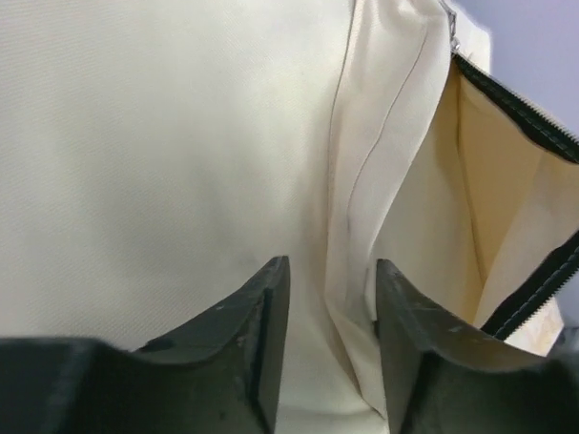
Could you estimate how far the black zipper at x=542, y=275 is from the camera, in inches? 6.8
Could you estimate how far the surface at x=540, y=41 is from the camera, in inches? 21.2
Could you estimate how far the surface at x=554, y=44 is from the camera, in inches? 20.7
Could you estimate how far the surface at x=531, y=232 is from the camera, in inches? 7.3
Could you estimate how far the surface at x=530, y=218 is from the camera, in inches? 7.4
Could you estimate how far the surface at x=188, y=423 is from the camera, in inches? 2.2
